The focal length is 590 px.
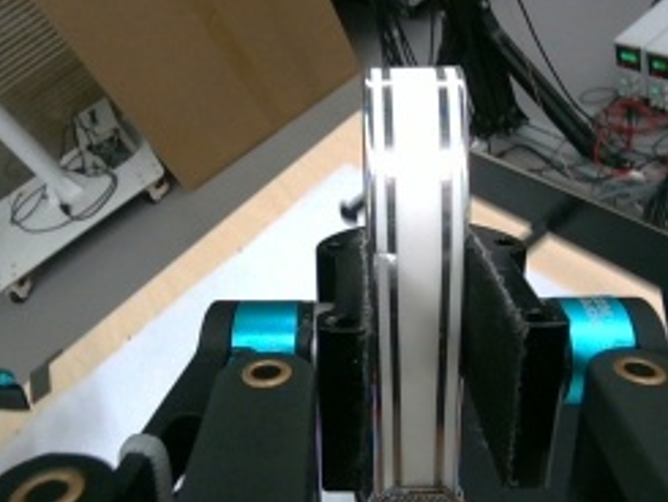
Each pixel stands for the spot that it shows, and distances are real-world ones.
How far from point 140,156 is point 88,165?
211mm

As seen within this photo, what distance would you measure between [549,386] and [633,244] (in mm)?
102

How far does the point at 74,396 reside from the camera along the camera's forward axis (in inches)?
20.40

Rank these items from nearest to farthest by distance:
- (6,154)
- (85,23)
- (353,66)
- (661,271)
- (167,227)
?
1. (661,271)
2. (85,23)
3. (167,227)
4. (353,66)
5. (6,154)

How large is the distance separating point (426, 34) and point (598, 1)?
0.554 m

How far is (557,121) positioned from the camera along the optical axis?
1.307 meters

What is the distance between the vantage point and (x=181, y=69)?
1.746 m

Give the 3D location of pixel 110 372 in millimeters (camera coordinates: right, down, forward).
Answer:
(-193, 105, 518)

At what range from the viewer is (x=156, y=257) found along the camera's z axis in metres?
1.739

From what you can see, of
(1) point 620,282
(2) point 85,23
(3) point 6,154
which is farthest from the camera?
(3) point 6,154

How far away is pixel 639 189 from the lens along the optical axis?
46.33 inches

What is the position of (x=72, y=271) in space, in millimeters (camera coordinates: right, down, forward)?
(-822, 65, 1889)

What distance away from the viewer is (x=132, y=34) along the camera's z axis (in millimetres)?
1636

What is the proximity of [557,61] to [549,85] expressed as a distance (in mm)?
365

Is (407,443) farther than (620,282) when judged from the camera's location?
No

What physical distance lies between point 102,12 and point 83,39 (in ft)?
0.288

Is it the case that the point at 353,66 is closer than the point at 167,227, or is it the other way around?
the point at 167,227

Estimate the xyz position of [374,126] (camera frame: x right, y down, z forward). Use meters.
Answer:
(0.006, -0.018, 0.084)

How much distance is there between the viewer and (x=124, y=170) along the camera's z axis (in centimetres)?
202.8

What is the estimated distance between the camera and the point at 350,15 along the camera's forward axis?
2314 millimetres

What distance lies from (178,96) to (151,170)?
0.972ft

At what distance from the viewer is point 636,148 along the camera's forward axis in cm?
128.3

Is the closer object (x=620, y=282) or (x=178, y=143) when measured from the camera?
(x=620, y=282)
